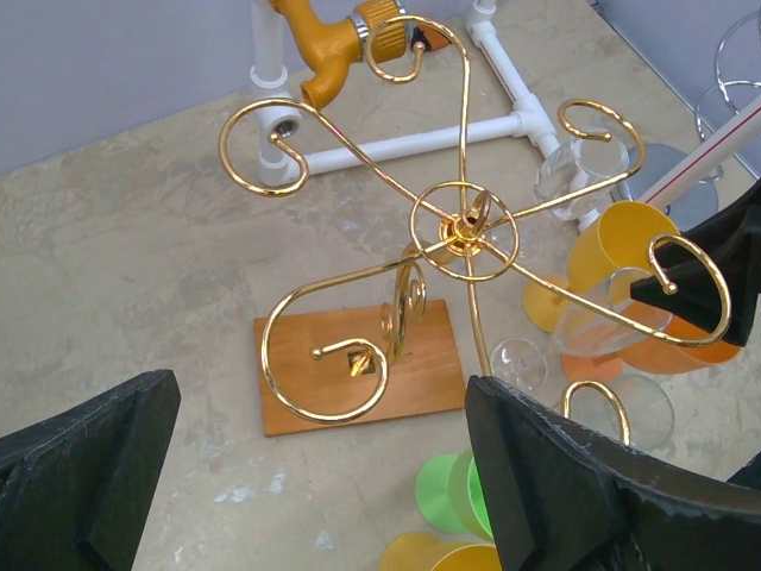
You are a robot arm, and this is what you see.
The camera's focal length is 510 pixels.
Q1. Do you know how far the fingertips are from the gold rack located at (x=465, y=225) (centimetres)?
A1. About 13.6 cm.

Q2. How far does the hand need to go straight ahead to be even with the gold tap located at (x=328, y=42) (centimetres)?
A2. About 24.5 cm.

